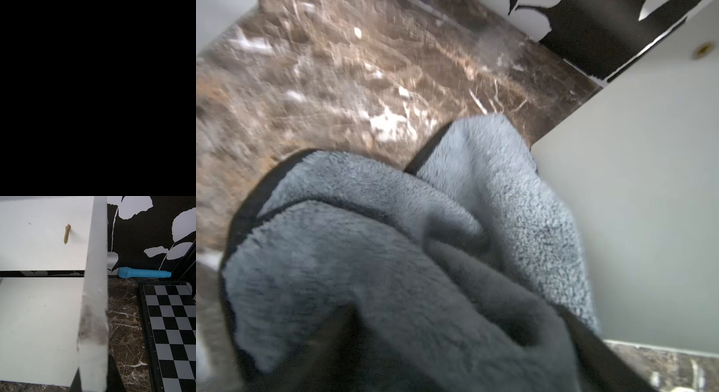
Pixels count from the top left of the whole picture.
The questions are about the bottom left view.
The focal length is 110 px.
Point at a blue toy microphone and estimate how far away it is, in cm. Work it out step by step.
Position in the image: (143, 275)
Edges: (118, 272), (171, 272)
Size in the image = 171 - 118 = 53 px
True size ≈ 23.3 cm
Depth = focal length × true size / size in the image = 110 × 23.3 / 53 = 48.4 cm
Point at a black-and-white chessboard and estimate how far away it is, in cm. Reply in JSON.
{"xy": [177, 331], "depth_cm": 33.6}
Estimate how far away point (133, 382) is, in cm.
32.0
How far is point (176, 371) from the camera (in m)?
0.291
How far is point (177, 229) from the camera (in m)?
0.341
